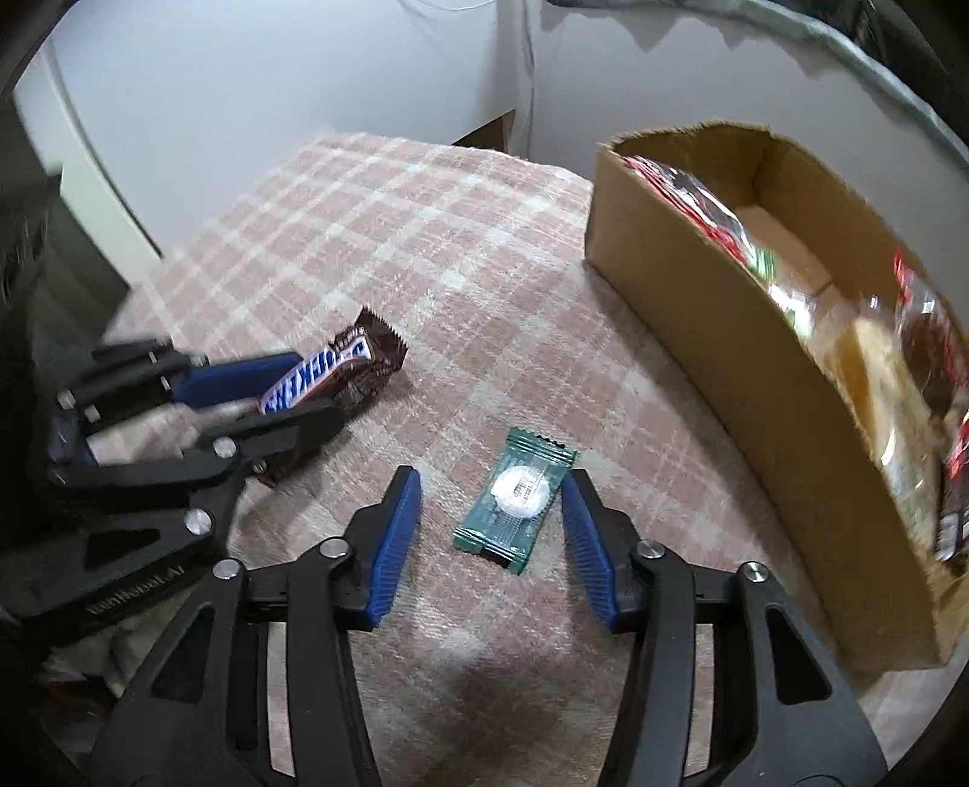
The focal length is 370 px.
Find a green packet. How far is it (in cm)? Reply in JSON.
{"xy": [499, 528], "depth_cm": 11.5}
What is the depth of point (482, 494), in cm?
12.2
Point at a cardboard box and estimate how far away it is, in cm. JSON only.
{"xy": [654, 244], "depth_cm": 11.6}
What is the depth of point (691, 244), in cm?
9.8
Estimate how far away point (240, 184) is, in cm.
26.9
